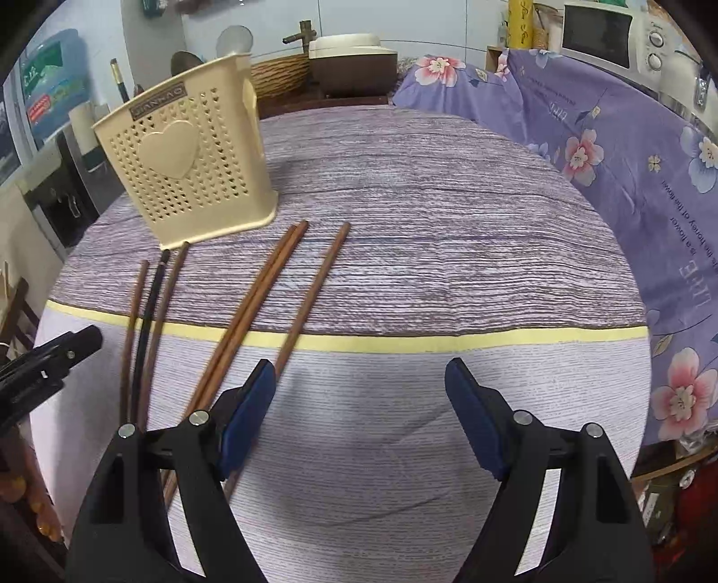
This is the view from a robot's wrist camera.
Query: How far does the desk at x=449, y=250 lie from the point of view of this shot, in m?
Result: 0.199 metres
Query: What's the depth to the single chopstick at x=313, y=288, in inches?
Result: 7.2 inches
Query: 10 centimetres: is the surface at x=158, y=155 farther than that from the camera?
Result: Yes
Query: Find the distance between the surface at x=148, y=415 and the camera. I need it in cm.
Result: 12.7 centimetres
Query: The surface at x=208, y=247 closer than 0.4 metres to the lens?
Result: Yes
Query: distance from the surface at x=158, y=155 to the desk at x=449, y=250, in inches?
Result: 9.6 inches
